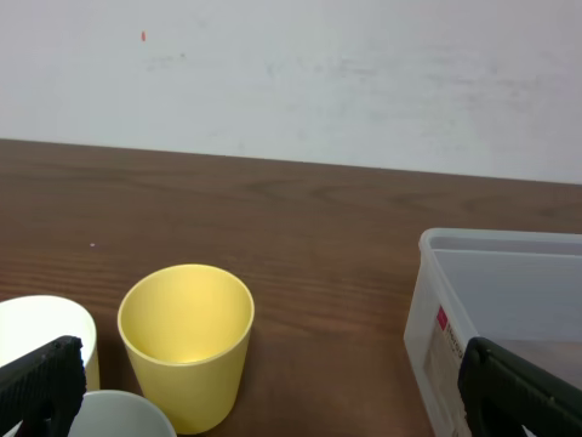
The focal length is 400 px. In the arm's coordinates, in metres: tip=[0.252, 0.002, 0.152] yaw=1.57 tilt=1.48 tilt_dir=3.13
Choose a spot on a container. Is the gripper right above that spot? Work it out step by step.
Container: pixel (546, 291)
Going straight down, the gripper lands: below the picture
Offset right in the picture ≈ 0.227 m
Offset up in the picture ≈ 0.166 m
Picture right, in the arm's axes = (cos(yaw), sin(yaw)) = (cos(1.57), sin(1.57)) = (0.001, 1.000)
Picture up, in the arm's axes = (-sin(yaw), cos(yaw)) = (-1.000, 0.001)
Move = offset right × picture right + offset up × picture up = 0.227 × (0.001, 1.000) + 0.166 × (-1.000, 0.001) = (-0.166, 0.227) m
New position = tip + move = (0.252, 0.002) + (-0.166, 0.227) = (0.086, 0.229) m
Distance to move = √((-0.166)² + 0.227²) = 0.281 m
Lined up (within 0.02 m)? 0.281 ≥ 0.02, so no
